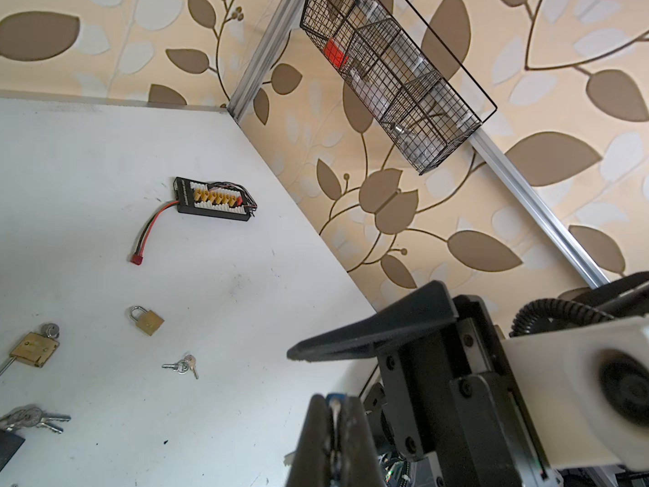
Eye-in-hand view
1. How long would a straight line from the small brass padlock at 148,319 to the long-shackle brass padlock at 35,348 be? Answer in a sentence.
Going straight from the small brass padlock at 148,319 to the long-shackle brass padlock at 35,348 covers 11.1cm.
2. Estimate the distance between the camera and the long-shackle brass padlock at 35,348. Answer in a sentence.
The range from the camera to the long-shackle brass padlock at 35,348 is 34.0cm.
3. Find how much deeper the spot at 386,248 is than the spot at 549,16 in this image. Answer in a sentence.
The offset in depth of the spot at 386,248 relative to the spot at 549,16 is 27.5cm.
4. camera distance: the spot at 132,290 less than the spot at 125,37?
Yes
5. What's the camera's distance to the small brass padlock at 148,319? Answer in a sentence.
The photo places the small brass padlock at 148,319 at a depth of 42.6cm.
6. Find the depth of the spot at 166,87. Answer in a sentence.
From where the picture was taken, the spot at 166,87 is about 69.4cm away.
